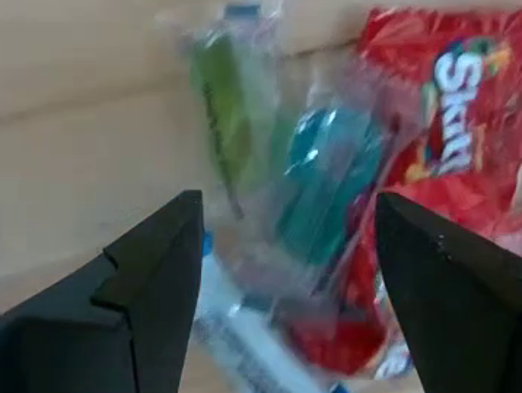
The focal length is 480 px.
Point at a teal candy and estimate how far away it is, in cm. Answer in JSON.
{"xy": [336, 149], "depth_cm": 12.8}
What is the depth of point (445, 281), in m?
0.075
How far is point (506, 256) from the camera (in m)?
0.074
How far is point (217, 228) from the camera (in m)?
0.144
